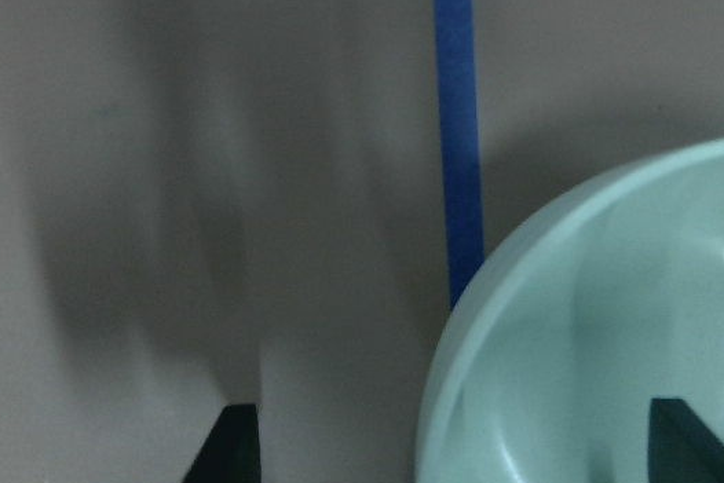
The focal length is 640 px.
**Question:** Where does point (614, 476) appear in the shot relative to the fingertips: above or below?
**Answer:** below

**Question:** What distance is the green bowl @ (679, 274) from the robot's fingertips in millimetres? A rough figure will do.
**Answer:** ~69 mm

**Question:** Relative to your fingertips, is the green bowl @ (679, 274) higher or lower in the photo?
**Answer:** higher

